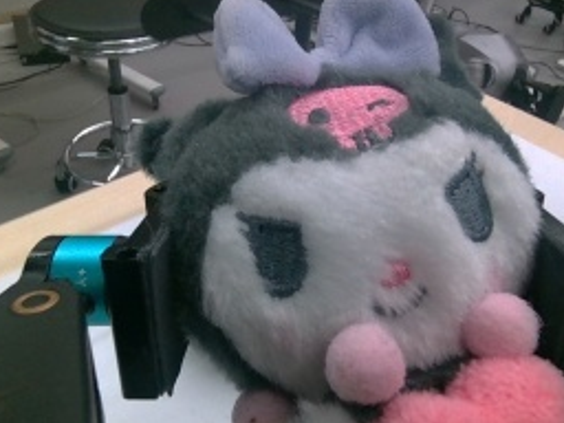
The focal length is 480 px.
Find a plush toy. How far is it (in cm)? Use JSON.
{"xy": [351, 212], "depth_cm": 7.3}
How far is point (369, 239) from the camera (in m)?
0.073
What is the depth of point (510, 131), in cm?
60.3
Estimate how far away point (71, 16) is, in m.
0.994
